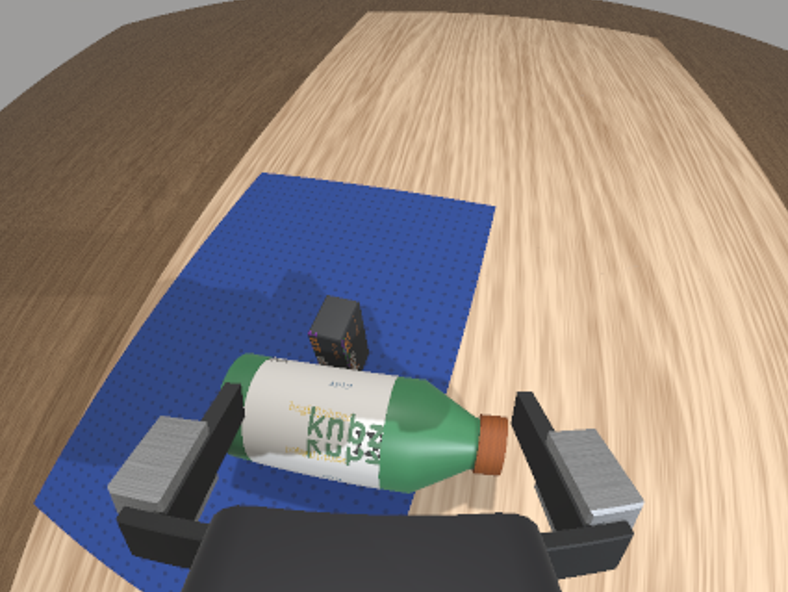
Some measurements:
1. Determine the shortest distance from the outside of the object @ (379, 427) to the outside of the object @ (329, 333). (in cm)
0.6 centimetres
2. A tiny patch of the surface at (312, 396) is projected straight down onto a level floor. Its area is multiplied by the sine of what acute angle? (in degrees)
88 degrees
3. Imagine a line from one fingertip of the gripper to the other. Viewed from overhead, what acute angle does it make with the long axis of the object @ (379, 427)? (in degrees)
10 degrees
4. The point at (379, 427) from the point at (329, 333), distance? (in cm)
6.0 centimetres
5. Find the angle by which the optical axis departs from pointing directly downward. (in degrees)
39 degrees
